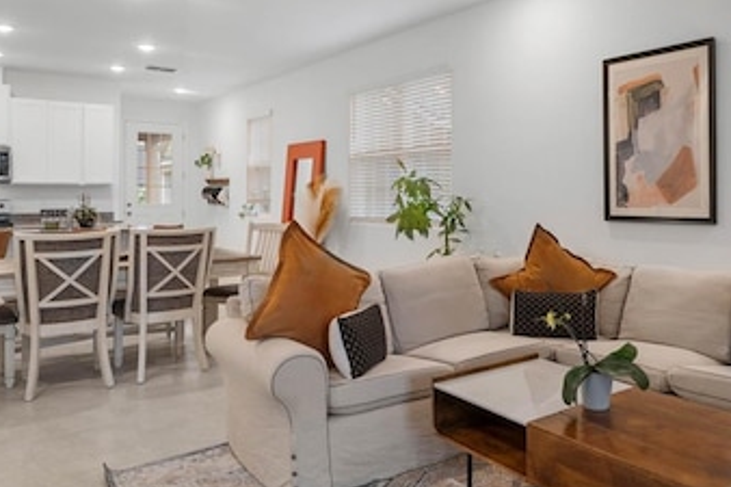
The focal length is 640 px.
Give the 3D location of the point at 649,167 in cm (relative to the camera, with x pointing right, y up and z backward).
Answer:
(175, 46, -371)

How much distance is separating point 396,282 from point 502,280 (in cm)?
73

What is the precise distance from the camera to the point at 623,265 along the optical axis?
387 cm

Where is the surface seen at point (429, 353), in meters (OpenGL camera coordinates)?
(0.35, -0.56, -3.34)

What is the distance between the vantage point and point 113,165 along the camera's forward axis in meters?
8.56

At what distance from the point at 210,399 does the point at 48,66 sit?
5432 millimetres

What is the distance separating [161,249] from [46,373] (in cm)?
127

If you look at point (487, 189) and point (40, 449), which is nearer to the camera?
point (40, 449)

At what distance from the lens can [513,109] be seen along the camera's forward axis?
15.3 ft

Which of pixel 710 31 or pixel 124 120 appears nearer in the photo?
pixel 710 31

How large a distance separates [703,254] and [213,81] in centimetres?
667

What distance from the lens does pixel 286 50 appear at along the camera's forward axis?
6648 mm

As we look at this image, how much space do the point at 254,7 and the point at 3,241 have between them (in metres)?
2.91

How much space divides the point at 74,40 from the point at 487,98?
4160 millimetres

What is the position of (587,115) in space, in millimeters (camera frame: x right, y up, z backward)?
(1503, 863, -4110)

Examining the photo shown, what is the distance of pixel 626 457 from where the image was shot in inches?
75.3

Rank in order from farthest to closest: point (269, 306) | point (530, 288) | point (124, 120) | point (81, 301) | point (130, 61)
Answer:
1. point (124, 120)
2. point (130, 61)
3. point (81, 301)
4. point (530, 288)
5. point (269, 306)

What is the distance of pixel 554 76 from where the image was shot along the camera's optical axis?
4.33 metres

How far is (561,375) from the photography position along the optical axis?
2.88 m

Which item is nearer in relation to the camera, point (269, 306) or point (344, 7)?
point (269, 306)

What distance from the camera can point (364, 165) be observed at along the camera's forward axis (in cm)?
639

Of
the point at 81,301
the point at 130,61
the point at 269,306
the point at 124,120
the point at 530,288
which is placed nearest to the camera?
the point at 269,306

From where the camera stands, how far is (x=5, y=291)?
14.3 feet
